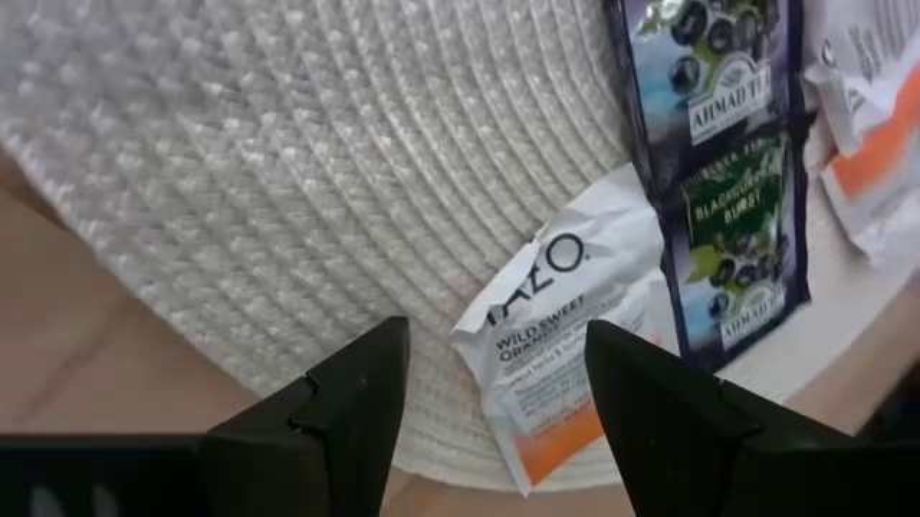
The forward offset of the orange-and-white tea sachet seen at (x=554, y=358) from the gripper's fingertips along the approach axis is 2 cm.
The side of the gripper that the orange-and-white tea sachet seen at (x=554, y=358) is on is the right.
